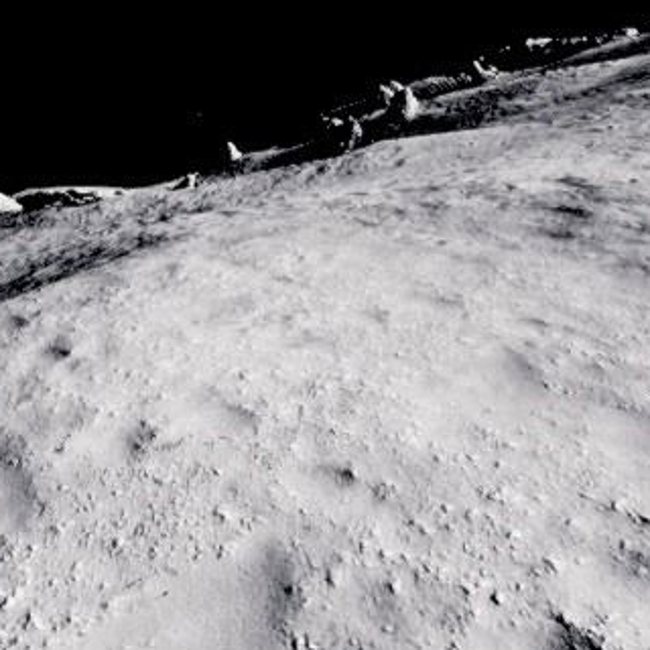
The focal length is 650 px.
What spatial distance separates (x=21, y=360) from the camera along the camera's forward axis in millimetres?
7858

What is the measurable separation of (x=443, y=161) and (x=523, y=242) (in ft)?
56.2

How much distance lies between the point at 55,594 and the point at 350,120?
70500mm

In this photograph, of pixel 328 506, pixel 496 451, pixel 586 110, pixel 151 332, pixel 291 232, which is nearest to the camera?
pixel 328 506

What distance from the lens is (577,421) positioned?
6.20 metres

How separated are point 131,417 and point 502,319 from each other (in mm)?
4871

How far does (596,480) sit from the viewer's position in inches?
209

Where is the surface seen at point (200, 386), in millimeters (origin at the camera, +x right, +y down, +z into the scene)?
(-1366, 701, 7043)

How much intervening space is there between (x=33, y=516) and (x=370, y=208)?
14.3 meters

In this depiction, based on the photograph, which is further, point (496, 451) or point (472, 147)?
point (472, 147)

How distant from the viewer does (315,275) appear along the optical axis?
11250mm

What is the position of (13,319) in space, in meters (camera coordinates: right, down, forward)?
(-4.30, -0.03, 8.99)

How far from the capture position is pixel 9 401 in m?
6.99

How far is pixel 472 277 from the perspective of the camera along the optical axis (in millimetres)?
10471

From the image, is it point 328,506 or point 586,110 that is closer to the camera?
point 328,506

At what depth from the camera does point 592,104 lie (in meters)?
35.7

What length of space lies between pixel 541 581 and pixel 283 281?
291 inches

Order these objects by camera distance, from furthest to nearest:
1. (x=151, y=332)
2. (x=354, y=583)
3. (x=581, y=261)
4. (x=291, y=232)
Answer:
(x=291, y=232)
(x=581, y=261)
(x=151, y=332)
(x=354, y=583)

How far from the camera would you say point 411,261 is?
38.1 ft

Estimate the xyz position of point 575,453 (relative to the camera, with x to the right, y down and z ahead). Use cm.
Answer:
(220, 116, 569)

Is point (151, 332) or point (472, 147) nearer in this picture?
point (151, 332)

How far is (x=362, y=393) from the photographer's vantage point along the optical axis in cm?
694

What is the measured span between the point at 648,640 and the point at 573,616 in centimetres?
44
